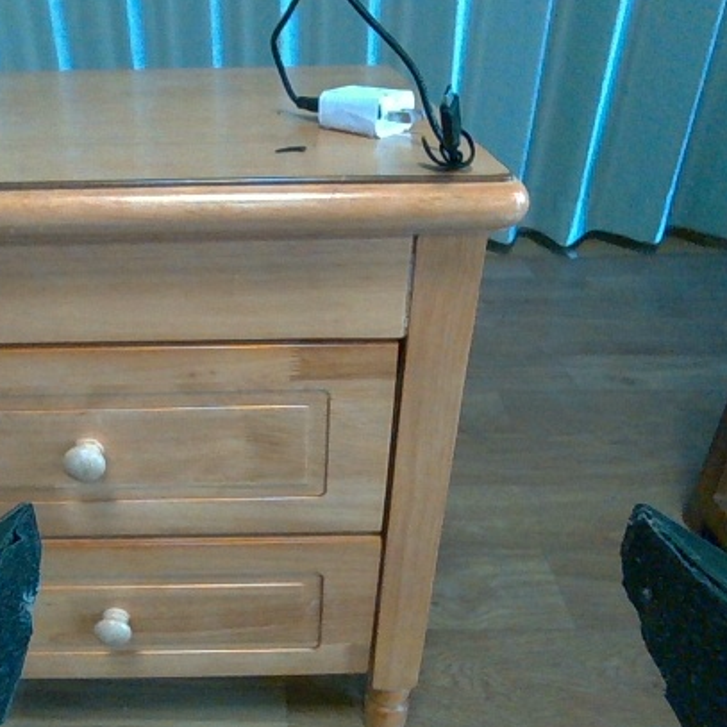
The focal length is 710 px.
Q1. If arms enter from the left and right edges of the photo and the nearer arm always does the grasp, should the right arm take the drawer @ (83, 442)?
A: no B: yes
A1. A

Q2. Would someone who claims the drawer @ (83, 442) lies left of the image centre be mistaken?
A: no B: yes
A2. A

